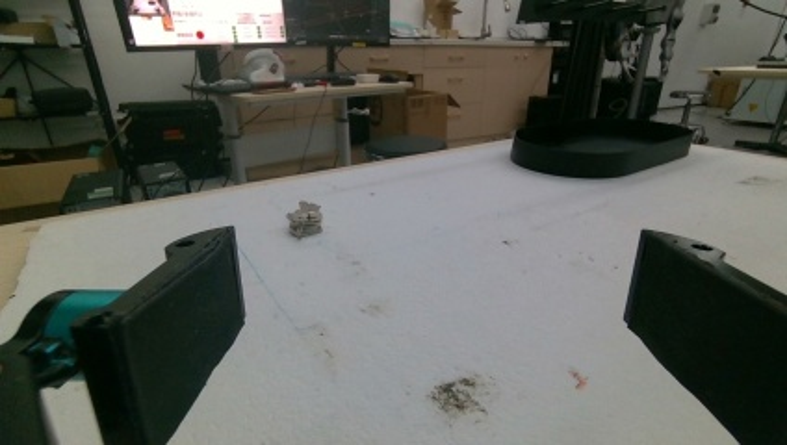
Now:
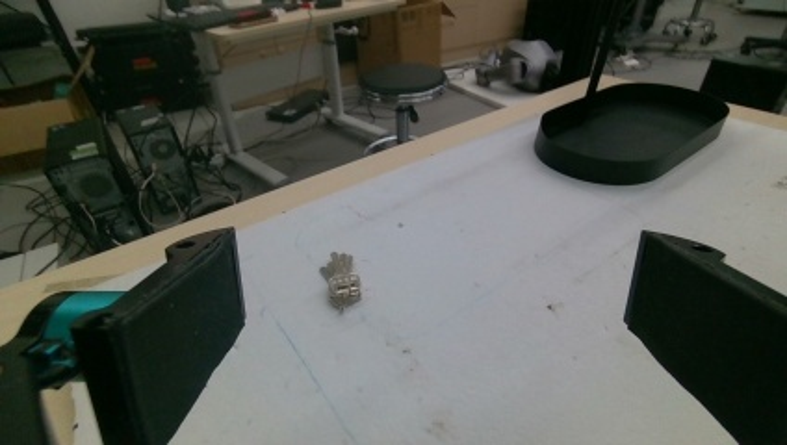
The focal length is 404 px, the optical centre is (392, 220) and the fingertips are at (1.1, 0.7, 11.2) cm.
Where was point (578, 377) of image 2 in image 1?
[525, 283]
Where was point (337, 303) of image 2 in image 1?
[296, 233]
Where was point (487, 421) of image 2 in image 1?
[426, 307]
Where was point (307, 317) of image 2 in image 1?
[265, 241]
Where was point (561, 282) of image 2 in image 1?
[520, 229]
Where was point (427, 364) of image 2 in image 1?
[374, 270]
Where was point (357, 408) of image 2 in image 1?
[295, 295]
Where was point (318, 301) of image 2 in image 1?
[279, 232]
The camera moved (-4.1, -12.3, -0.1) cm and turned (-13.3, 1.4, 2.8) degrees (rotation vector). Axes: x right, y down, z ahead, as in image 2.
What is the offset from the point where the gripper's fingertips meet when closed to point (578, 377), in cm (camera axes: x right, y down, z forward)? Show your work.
In image 1: (525, 283)
Lens distortion: small
With the camera's turn undone = (525, 283) rotated by (13.3, -1.4, -2.8) degrees = (514, 182)
Parallax in y = 182 - 377 = -195 px
Pixels from centre = 182 - 220 = -38 px
Depth = (focal length * move down - pixels from centre * move ahead) / parallax = (404 * (-12.3) - (-38) * (-0.1)) / (-195) = (-4969.2 - 3.8) / (-195) = -4973 / (-195) = 25.5 cm
Right of the camera: about 11.9 cm
Down from the camera: about 10.0 cm
Offset = (right, down, depth) - fingertips = (11.9, 10.0, 25.5) - (1.1, 0.7, 11.2) = (10.8, 9.3, 14.3) cm
Between the fingers? no
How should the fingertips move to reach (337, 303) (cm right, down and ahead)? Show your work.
In image 1: (296, 233)
Lens distortion: small
With the camera's turn undone = (296, 233) rotated by (13.3, -1.4, -2.8) degrees = (282, 143)
Parallax in y = 143 - 303 = -160 px
Pixels from centre = 143 - 220 = -77 px
Depth = (focal length * move down - pixels from centre * move ahead) / parallax = (404 * (-12.3) - (-77) * (-0.1)) / (-160) = (-4969.2 - 7.7) / (-160) = -4976.9 / (-160) = 31.1 cm
Right of the camera = (x - centre x) * depth / focal length = (337 - 392) * 31.1 / 404 = -4.2 cm
Down from the camera = (y - centre y) * depth / focal length = (303 - 220) * 31.1 / 404 = 6.4 cm
Offset = (right, down, depth) - fingertips = (-4.2, 6.4, 31.1) - (1.1, 0.7, 11.2) = (-5.3, 5.7, 19.9) cm
Between the fingers? no
